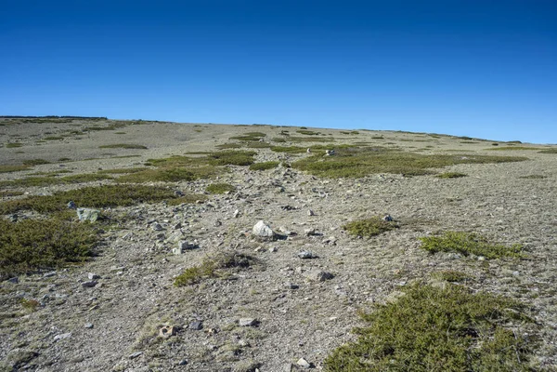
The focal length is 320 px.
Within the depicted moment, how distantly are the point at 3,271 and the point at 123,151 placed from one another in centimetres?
4392

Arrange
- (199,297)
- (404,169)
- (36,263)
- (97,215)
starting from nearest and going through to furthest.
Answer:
(199,297) → (36,263) → (97,215) → (404,169)

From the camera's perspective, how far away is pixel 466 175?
19.8 meters

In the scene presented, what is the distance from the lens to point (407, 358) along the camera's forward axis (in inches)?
177

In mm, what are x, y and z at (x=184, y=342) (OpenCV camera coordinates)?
(-1593, 2644, 5324)

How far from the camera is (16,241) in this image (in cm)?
924

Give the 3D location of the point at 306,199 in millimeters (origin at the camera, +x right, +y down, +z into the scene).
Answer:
(1425, 678, 15859)

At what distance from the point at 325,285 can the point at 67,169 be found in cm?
3038

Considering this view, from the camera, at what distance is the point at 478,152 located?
121ft

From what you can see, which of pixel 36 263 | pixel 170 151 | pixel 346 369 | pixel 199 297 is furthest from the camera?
pixel 170 151

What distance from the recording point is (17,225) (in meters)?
10.8

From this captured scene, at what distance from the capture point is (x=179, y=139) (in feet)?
222

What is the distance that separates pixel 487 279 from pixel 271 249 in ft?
17.2

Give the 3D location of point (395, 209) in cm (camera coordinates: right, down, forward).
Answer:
(462, 94, 1250)

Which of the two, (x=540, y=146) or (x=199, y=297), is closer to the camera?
(x=199, y=297)

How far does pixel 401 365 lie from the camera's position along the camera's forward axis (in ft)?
14.4

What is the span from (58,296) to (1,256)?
302 centimetres

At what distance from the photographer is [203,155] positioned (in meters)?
39.3

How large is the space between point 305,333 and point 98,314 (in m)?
4.21

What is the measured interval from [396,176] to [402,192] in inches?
201

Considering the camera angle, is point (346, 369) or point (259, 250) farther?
point (259, 250)

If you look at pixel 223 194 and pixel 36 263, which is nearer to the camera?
pixel 36 263

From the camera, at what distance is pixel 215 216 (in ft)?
43.3
